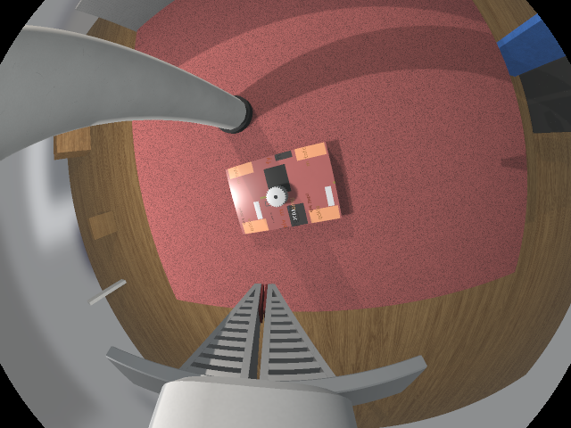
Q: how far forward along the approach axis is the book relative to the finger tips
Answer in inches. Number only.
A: 12.1
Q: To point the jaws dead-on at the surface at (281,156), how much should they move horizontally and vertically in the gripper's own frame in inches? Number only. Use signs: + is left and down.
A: -0.4, -1.9
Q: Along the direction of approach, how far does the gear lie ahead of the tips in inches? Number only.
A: 11.7
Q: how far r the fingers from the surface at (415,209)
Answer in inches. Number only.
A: 15.7
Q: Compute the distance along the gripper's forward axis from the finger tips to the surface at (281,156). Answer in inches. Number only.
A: 12.7
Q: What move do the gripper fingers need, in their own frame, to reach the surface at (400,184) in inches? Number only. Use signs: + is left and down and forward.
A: -10.1, -0.3, 11.0
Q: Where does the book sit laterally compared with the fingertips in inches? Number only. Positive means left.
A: -1.9
